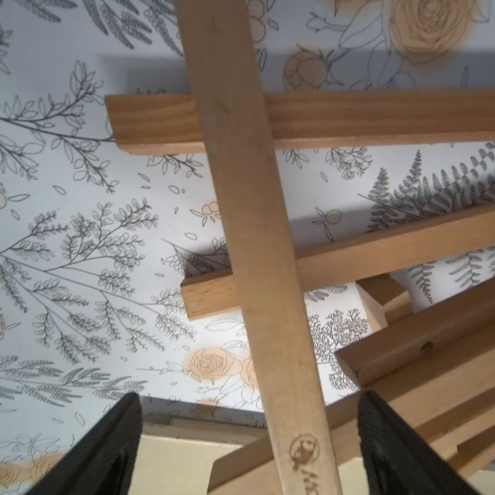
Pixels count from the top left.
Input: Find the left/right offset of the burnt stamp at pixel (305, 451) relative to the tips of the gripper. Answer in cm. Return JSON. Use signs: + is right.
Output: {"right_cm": 1.9}
